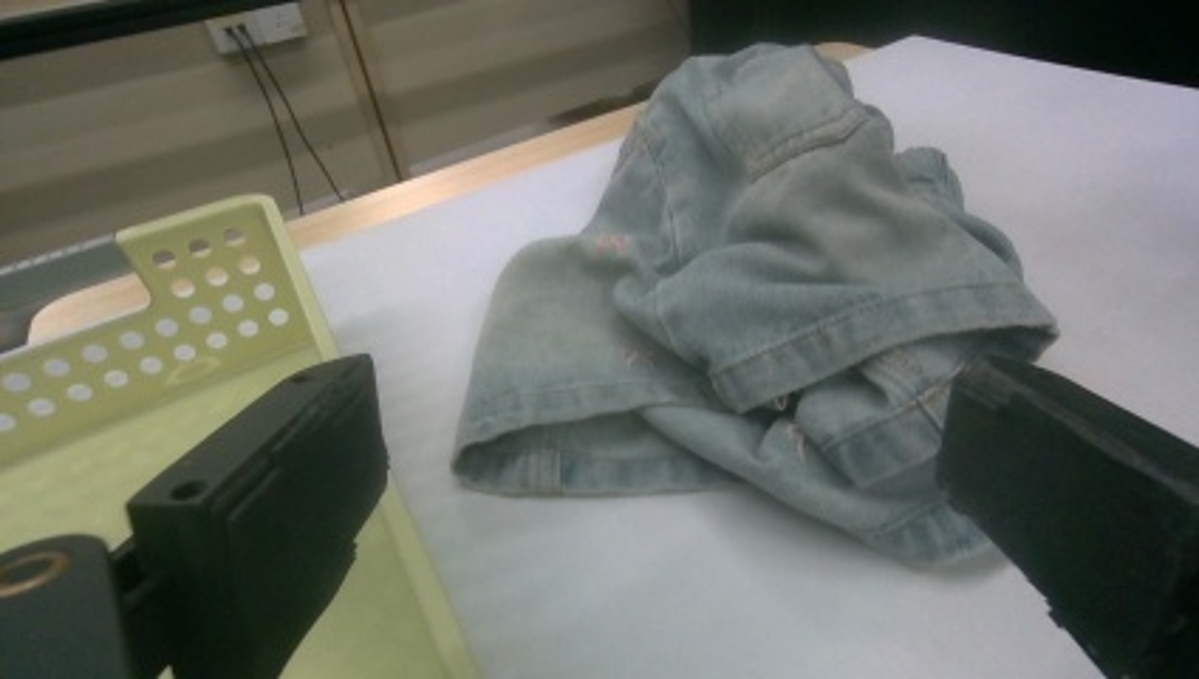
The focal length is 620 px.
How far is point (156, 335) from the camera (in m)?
0.282
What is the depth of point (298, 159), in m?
1.346
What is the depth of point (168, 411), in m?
0.289
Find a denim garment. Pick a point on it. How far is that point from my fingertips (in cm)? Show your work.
Where the fingertips would meet: at (652, 380), depth ≈ 11.4 cm
Denim garment: at (764, 284), depth ≈ 24.0 cm
Forward = object depth - fingertip depth = 24.0 - 11.4 = 12.6 cm
Right of the fingertips ≈ 5.5 cm
Down from the fingertips ≈ -2.9 cm
Distance = √(forward² + right² + down²) = √(12.6² + 5.5² + (-2.9)²) = 14.1 cm
